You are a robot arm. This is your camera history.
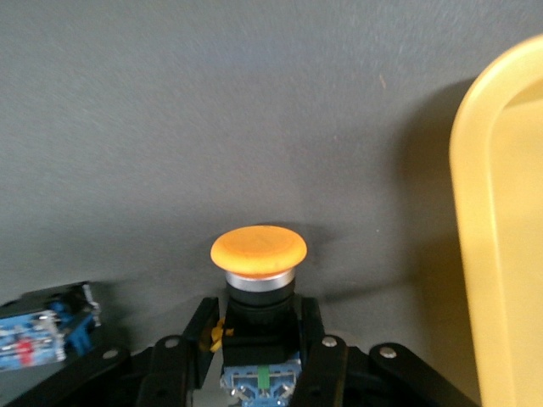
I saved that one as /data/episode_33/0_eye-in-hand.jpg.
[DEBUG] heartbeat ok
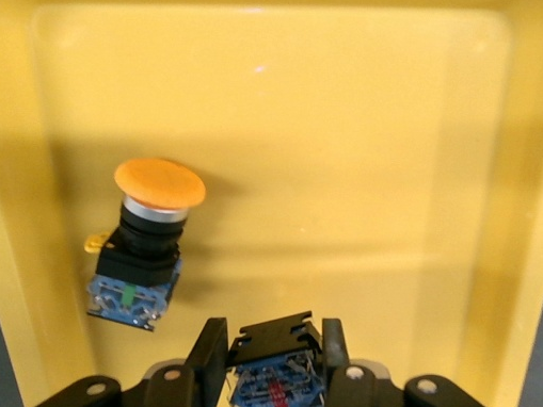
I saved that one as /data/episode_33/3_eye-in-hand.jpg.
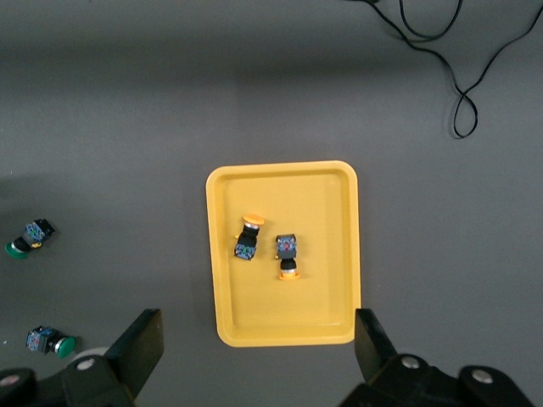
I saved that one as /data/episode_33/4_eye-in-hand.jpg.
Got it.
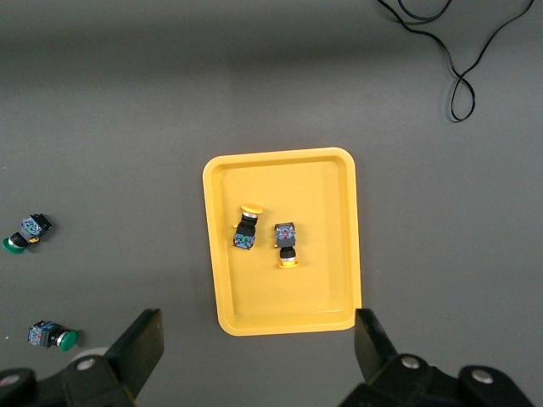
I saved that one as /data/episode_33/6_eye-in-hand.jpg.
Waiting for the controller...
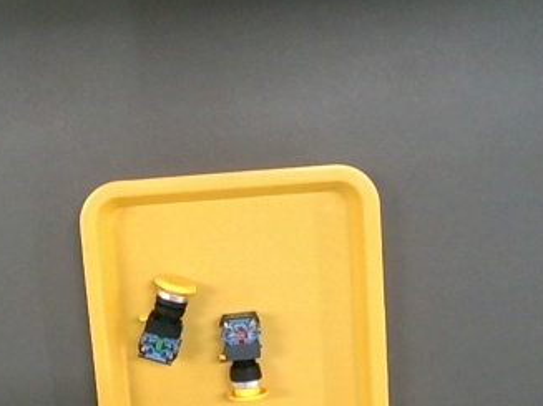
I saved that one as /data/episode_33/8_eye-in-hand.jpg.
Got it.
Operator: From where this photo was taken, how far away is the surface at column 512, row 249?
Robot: 61.4 cm
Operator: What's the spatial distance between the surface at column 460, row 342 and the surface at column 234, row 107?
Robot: 30.3 cm
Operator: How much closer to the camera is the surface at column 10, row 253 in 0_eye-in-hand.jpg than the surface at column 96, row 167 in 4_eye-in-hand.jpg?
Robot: 45.9 cm
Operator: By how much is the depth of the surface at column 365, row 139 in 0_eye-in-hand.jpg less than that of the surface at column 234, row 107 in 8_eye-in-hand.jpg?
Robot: 44.8 cm
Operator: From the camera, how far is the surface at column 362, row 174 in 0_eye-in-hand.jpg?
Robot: 15.3 cm
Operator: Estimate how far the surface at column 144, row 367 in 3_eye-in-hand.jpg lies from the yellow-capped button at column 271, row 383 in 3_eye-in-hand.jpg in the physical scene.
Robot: 12.8 cm
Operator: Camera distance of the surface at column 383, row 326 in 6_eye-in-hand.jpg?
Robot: 62.9 cm
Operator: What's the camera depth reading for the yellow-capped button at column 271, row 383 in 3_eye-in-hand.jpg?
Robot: 14.4 cm
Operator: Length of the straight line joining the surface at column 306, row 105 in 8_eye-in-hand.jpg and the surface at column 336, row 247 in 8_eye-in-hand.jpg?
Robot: 13.3 cm
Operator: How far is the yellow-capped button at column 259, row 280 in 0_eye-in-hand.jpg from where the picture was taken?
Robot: 13.3 cm
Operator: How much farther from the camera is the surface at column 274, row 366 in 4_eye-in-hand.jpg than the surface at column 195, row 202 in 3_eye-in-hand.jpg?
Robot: 46.1 cm
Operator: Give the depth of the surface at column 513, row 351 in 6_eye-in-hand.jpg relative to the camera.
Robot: 62.4 cm
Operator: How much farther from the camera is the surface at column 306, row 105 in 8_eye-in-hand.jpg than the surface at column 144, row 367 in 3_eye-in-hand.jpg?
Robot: 35.8 cm
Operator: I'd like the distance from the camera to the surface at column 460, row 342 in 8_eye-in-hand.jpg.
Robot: 61.4 cm
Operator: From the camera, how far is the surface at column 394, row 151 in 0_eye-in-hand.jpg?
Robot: 15.1 cm
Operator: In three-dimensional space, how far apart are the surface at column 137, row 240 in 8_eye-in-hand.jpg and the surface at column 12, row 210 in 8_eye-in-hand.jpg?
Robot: 12.4 cm
